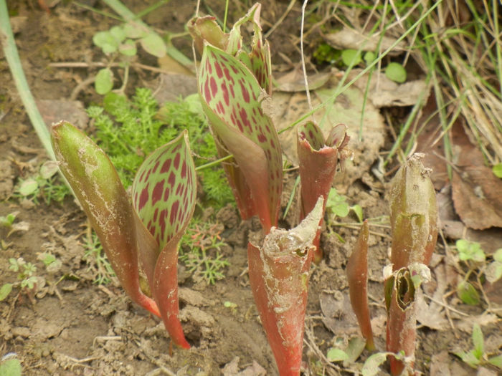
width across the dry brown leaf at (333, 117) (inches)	1.8
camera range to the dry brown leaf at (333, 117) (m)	0.391
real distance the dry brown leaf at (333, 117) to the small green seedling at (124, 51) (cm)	10.7
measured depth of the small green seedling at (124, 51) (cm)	39.6
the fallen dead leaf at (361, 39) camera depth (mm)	418
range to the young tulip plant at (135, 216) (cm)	26.7
